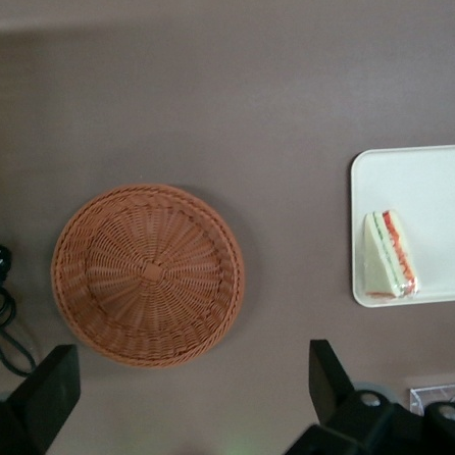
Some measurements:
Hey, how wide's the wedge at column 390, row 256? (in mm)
70 millimetres
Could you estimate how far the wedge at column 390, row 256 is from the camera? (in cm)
61.1 centimetres
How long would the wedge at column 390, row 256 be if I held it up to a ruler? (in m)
0.141 metres
